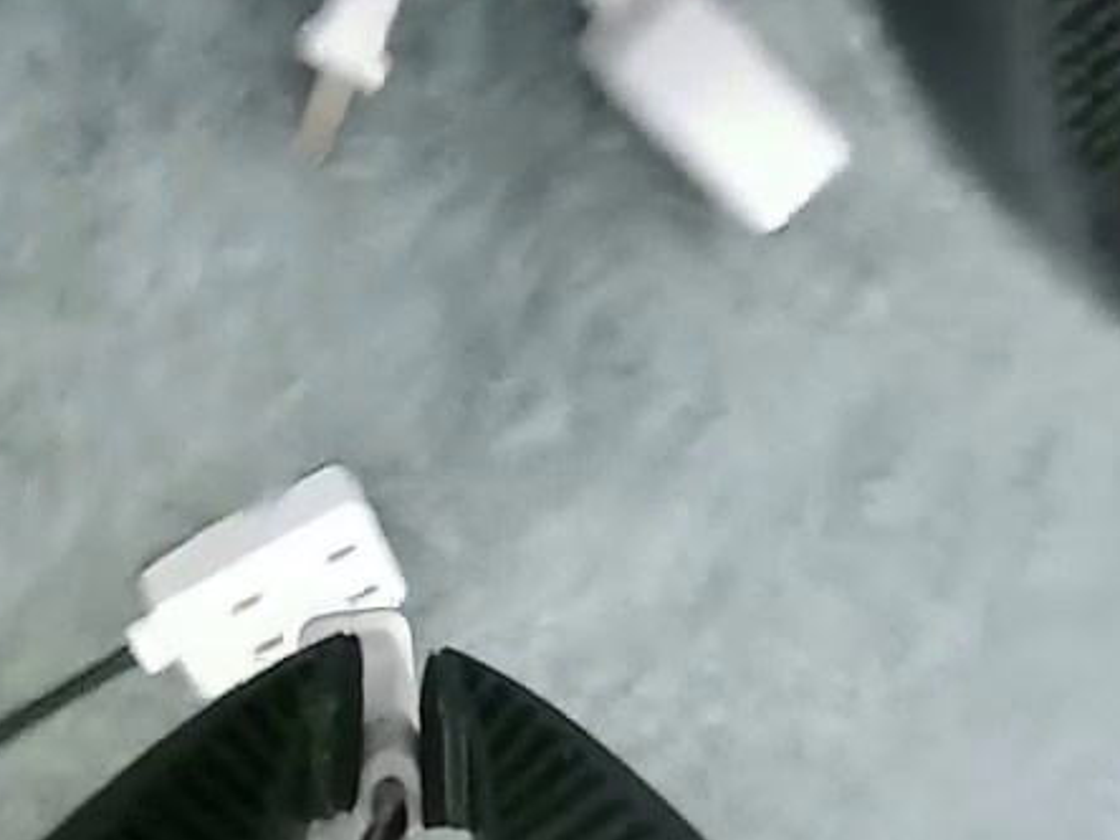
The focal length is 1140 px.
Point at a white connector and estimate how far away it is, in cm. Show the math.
Pixel: (233, 598)
Edge pixels: (132, 650), (379, 528)
Apparent size = √((379 − 132)² + (650 − 528)²) = 275 px
Physical size ≈ 5.5 cm
Distance = focal length × physical size / apparent size = 1140 × 5.5 / 275 = 22.8 cm
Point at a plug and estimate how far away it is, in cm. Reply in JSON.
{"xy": [666, 51], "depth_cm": 20.2}
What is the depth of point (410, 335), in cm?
23.7
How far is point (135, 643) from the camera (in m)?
0.230
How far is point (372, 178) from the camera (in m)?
0.220
